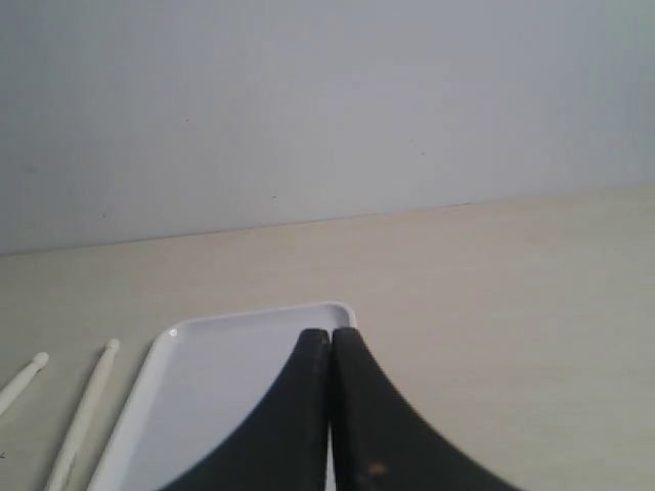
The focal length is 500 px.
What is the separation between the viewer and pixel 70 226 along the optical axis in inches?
28.63

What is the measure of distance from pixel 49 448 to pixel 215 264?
0.921 feet

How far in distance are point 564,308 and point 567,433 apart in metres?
0.146

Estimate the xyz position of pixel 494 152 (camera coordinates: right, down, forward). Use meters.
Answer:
(0.217, -0.092, 0.651)

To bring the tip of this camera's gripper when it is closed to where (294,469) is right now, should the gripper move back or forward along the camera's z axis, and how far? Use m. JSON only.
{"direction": "back", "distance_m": 0.056}

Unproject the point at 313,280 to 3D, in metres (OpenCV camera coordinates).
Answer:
(-0.014, 0.063, 0.559)

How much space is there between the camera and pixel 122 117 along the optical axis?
2.122ft

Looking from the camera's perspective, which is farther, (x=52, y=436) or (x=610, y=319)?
(x=610, y=319)

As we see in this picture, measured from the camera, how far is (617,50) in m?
0.586

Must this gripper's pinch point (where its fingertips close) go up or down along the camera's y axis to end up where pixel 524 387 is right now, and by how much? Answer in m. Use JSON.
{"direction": "down", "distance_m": 0.087}

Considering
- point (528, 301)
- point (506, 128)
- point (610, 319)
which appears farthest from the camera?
point (506, 128)

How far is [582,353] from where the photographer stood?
403mm

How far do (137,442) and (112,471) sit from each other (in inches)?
1.11

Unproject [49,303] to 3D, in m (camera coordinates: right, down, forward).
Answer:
(-0.324, 0.093, 0.597)

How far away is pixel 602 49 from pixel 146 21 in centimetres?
52.6

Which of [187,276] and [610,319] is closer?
[610,319]

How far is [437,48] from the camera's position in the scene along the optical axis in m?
0.592

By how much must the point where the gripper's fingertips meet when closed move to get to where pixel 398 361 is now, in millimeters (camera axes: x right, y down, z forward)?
(59, 80, 299)

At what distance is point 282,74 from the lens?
61.2 cm

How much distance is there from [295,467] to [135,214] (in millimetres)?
703

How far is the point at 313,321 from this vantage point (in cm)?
48.4

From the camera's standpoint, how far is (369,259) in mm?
585

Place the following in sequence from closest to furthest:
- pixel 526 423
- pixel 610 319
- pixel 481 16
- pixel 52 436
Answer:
pixel 526 423 → pixel 52 436 → pixel 610 319 → pixel 481 16

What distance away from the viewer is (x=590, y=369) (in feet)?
1.266

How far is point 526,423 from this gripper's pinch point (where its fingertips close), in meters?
0.285

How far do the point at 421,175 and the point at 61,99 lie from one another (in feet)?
1.534

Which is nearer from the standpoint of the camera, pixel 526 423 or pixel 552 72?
pixel 526 423
